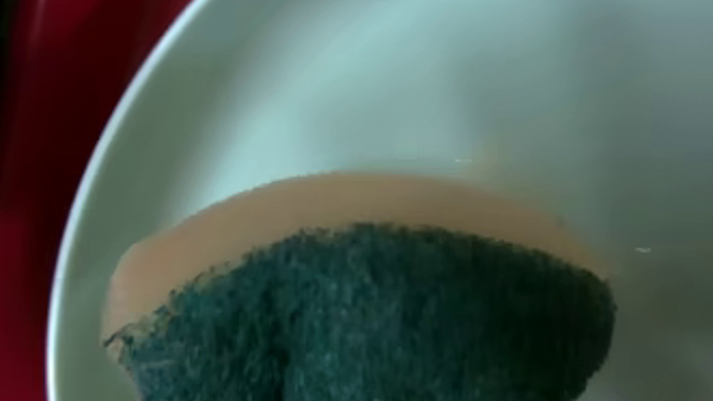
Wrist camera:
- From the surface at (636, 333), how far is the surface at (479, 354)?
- Approximately 2.6 inches.
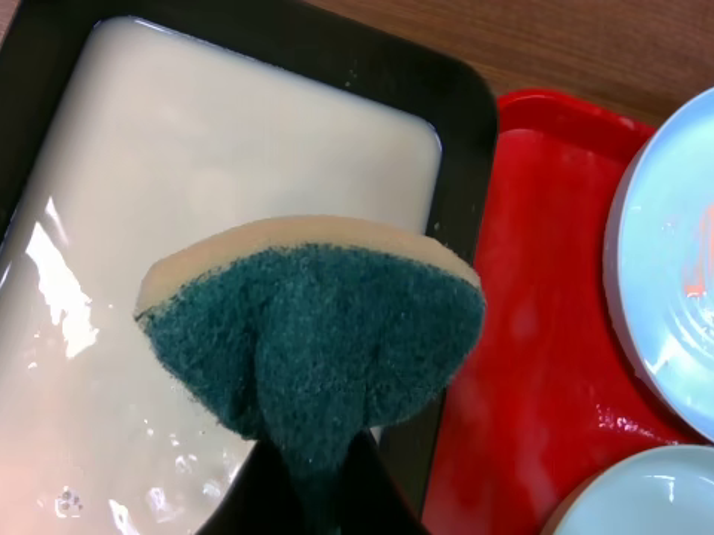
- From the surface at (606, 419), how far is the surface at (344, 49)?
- Approximately 8.3 inches.
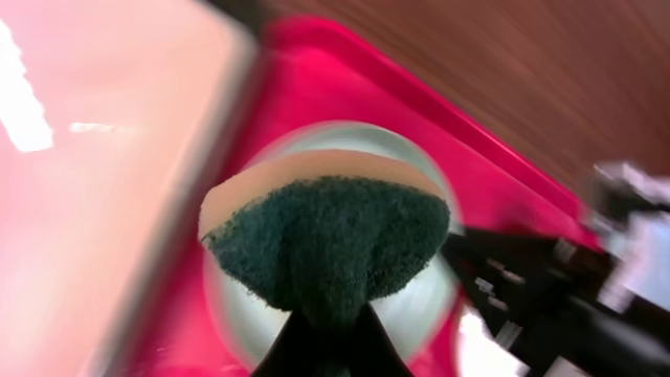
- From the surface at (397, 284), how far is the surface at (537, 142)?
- Approximately 12.5 inches.
